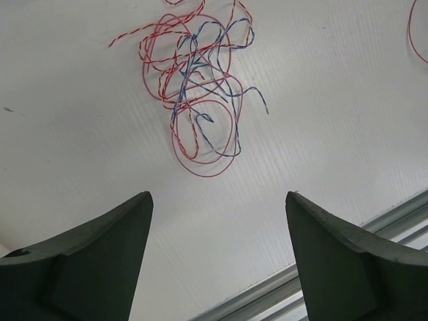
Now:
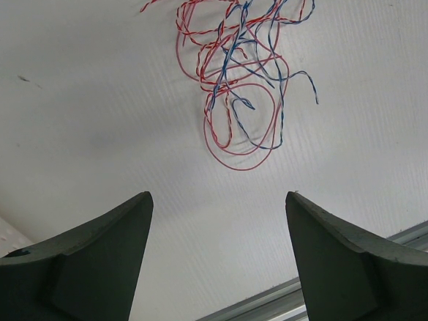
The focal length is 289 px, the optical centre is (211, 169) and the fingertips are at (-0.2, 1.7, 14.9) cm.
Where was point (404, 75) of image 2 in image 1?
[344, 84]
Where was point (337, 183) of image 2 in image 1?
[298, 183]
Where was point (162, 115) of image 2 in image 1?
[135, 133]
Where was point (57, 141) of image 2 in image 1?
[41, 162]
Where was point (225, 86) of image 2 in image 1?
[186, 104]
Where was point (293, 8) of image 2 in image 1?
[241, 35]
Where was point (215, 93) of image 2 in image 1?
[176, 110]
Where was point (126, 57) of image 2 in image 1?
[99, 85]
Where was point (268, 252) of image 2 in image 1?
[244, 253]
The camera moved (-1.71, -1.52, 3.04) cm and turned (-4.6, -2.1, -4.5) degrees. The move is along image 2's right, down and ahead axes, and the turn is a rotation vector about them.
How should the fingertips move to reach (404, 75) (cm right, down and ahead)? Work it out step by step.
Match in image 1: (344, 84)
Lens distortion: too large to triangulate
Estimated depth ≈ 24.8 cm
Right of the camera ≈ 17.4 cm
Down from the camera ≈ -8.4 cm
Offset = (right, down, depth) − fingertips = (17.4, -8.4, 24.8) − (-0.2, 1.7, 14.9) = (17.6, -10.1, 9.9) cm
Is that point where the fingertips would close? no
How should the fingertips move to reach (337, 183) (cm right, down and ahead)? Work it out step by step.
Match in image 1: (298, 183)
Lens distortion: small
With the camera's turn undone = (298, 183) rotated by (4.6, 2.1, 4.5) degrees = (309, 167)
Disparity in x = 309 − 337 = -28 px
Pixels from centre = 309 − 211 = 98 px
Depth = (focal length × move right − pixels from centre × move ahead) ÷ disparity = (289 × (-1.71) − 98 × 3.04) ÷ (-28) = (-494.19 − 297.92) ÷ (-28) = -792.11 ÷ (-28) = 28.3 cm
Right of the camera ≈ 12.7 cm
Down from the camera ≈ 1.4 cm
Offset = (right, down, depth) − fingertips = (12.7, 1.4, 28.3) − (-0.2, 1.7, 14.9) = (12.9, -0.3, 13.4) cm
Is that point where the fingertips would close? no
